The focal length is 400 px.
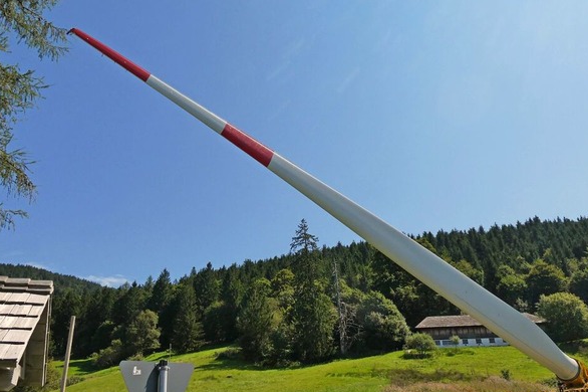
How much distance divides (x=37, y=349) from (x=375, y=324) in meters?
47.8

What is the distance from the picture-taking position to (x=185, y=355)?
6204cm

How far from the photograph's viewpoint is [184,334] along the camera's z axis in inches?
2682

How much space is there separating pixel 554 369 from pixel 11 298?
23.3 ft

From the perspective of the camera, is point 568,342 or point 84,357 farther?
point 84,357

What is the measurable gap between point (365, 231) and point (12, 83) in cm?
527

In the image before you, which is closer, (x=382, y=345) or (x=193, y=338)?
(x=382, y=345)

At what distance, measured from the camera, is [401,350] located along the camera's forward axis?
48.6 m

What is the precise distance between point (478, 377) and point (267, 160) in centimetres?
3419

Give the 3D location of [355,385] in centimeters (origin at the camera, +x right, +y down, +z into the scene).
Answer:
(468, 1436, 3057)

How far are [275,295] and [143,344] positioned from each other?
2520 cm

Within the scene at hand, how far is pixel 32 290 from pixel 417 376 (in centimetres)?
3338

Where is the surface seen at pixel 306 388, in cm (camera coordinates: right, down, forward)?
(97, 1475, 3092)

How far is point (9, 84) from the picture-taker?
5604 mm

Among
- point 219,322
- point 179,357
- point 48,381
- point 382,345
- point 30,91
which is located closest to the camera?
point 30,91

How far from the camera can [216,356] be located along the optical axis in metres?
54.3

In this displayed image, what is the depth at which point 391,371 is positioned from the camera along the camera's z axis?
3465 cm

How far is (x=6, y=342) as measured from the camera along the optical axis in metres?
4.57

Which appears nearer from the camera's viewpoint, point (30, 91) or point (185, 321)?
point (30, 91)

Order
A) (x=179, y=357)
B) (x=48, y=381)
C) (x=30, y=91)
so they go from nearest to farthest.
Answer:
(x=30, y=91), (x=48, y=381), (x=179, y=357)

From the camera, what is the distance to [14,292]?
17.8 ft

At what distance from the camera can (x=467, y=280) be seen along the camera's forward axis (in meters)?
4.73

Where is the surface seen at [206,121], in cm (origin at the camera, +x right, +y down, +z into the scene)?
(-141, -120, 649)
